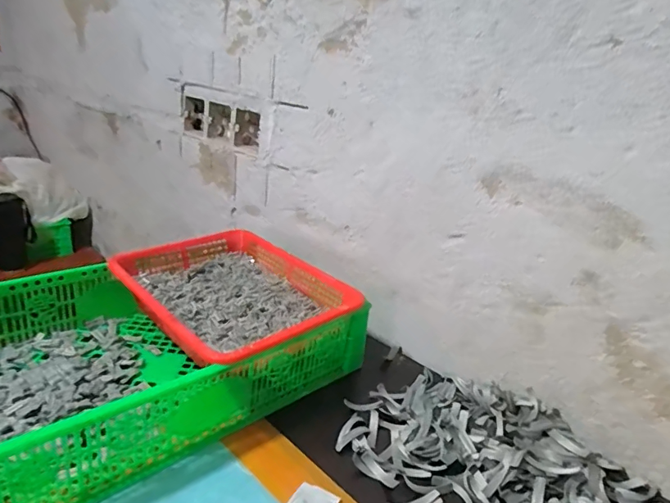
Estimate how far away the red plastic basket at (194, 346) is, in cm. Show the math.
Edge pixels: (108, 260), (364, 303)
True size ≈ 35.5 cm
Apparent size = √((364 - 108)² + (303 - 260)²) = 260 px
Focal length ≈ 470 px
Distance from the camera = focal length × true size / apparent size = 470 × 35.5 / 260 = 64.2 cm
